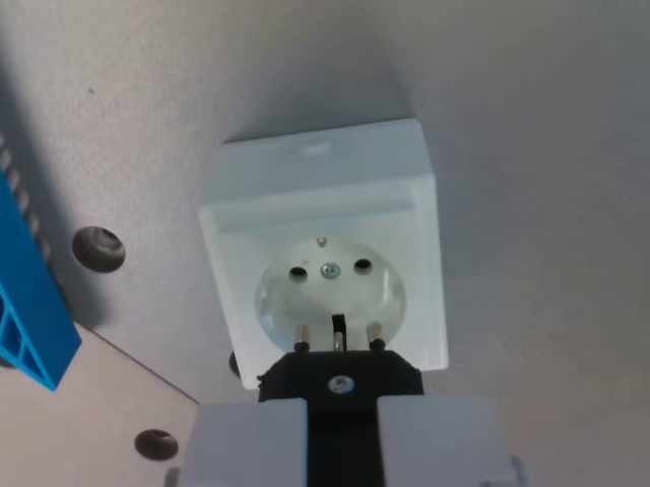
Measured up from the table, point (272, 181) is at 38 mm.
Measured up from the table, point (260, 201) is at 48 mm.
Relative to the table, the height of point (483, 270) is 0 mm.
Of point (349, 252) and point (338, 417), point (349, 252) is lower.
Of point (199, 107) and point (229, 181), point (199, 107) is lower.
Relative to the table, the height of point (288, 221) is 51 mm.
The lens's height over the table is 190 mm.
